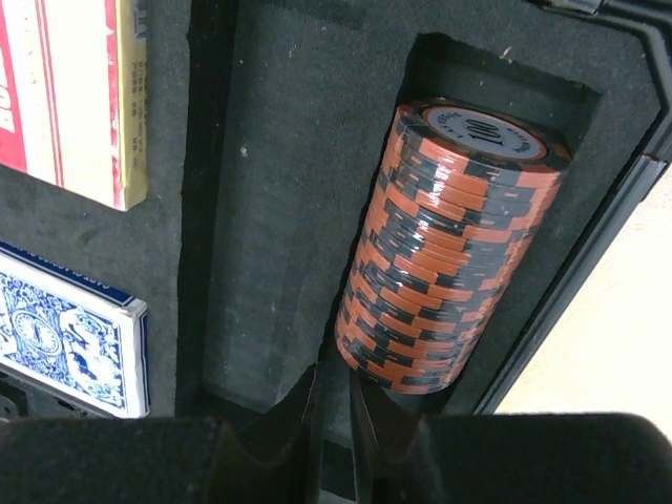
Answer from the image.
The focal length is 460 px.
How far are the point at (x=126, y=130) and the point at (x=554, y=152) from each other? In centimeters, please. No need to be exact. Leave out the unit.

10

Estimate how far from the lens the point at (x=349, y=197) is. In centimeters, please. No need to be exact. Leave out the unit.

11

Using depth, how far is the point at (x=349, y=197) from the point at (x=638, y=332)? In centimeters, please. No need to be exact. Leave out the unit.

13

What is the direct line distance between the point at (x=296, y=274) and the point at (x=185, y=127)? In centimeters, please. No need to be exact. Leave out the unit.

6

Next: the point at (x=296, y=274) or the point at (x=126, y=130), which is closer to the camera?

point at (x=126, y=130)

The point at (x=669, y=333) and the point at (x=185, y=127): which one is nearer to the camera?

point at (x=185, y=127)

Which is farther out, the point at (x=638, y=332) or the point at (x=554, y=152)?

point at (x=638, y=332)

